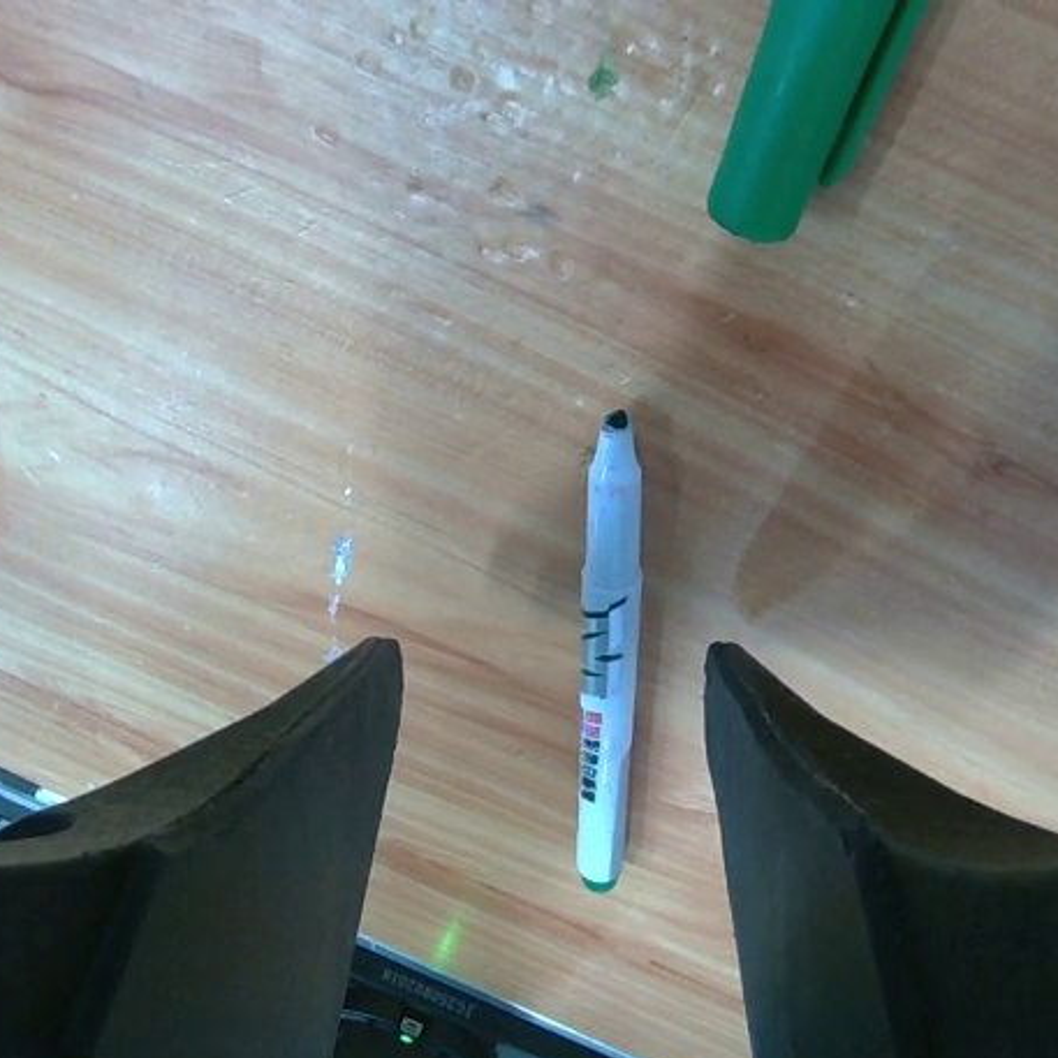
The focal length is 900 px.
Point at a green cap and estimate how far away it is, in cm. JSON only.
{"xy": [804, 128], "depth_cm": 9.2}
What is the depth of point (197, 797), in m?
0.083
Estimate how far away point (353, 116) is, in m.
0.116
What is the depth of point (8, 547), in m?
0.210
